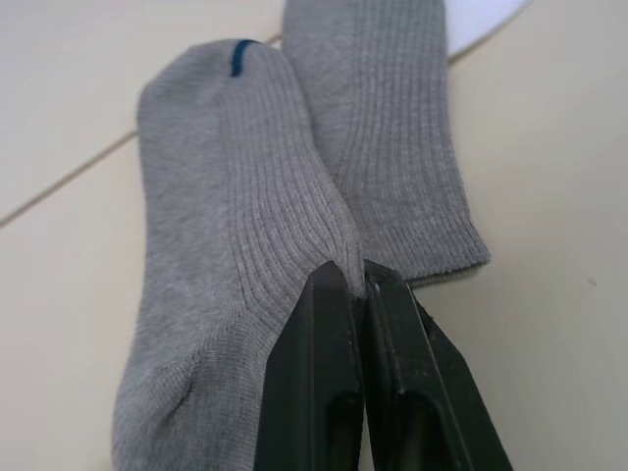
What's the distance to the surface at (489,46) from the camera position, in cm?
about 14.8 cm
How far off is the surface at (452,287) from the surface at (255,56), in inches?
about 4.5 in
